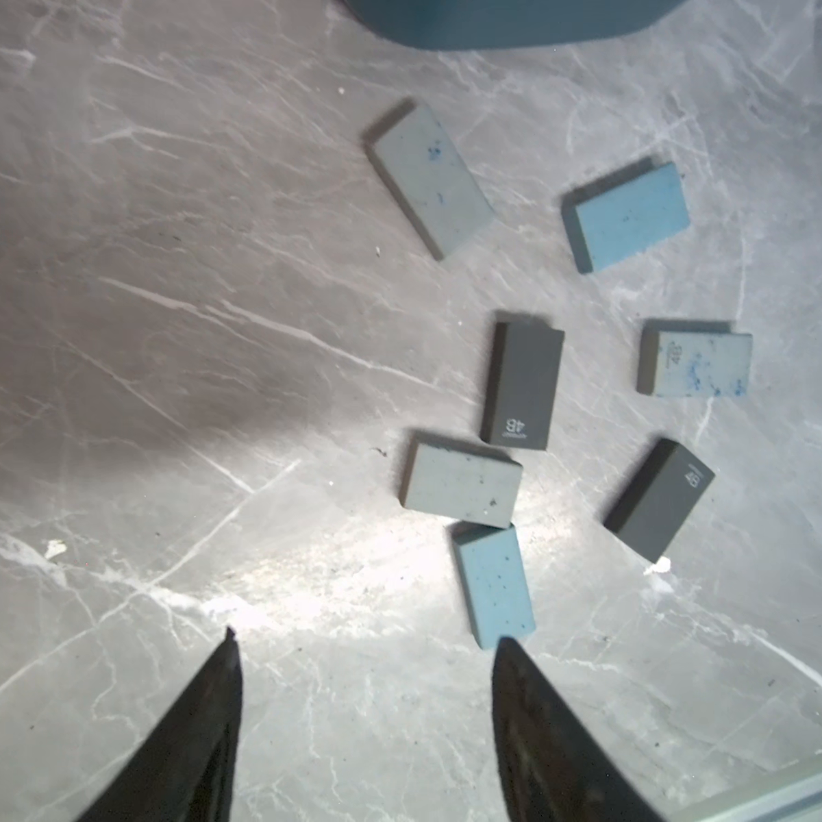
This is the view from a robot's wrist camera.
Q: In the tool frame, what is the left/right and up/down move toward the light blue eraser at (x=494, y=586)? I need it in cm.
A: Right by 5.0 cm; down by 5.7 cm.
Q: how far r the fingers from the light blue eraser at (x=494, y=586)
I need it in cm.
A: 10.4 cm.
